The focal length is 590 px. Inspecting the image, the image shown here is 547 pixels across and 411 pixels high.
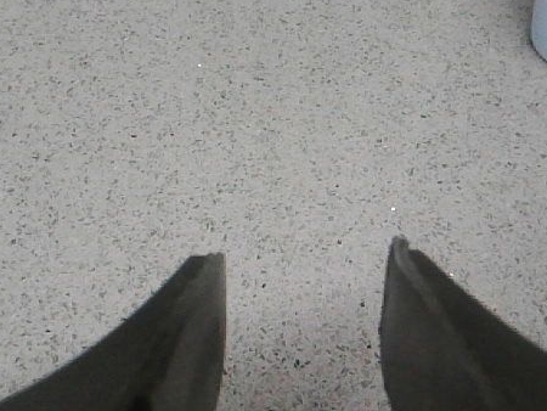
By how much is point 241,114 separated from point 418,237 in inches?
4.75

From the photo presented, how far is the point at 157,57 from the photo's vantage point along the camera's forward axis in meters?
0.360

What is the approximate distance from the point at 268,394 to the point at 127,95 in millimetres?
185

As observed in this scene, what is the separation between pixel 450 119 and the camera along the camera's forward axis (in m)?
0.335

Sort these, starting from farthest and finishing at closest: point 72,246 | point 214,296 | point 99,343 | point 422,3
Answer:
1. point 422,3
2. point 72,246
3. point 214,296
4. point 99,343

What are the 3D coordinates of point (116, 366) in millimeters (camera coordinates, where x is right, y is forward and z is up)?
(-20, 78, -20)

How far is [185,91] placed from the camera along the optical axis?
0.348 meters

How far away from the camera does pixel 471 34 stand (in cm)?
36.4

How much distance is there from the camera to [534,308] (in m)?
0.285

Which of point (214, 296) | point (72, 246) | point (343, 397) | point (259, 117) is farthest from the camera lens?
point (259, 117)

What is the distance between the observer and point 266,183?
31.9 cm

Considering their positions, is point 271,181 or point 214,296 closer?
point 214,296

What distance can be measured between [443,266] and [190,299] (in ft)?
0.722

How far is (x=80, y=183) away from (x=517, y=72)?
25.9 cm

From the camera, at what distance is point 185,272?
0.109m

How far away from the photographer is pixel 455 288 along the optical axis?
97mm

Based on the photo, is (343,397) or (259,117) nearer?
(343,397)

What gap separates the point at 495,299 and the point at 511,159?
0.268 feet

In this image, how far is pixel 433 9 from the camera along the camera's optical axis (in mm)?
375

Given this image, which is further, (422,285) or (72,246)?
(72,246)

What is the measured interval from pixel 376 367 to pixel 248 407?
0.193 ft

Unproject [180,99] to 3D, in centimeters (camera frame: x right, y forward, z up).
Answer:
(-5.4, 34.6, 6.2)

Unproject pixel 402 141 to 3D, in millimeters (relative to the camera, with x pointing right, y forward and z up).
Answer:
(72, 329, 36)
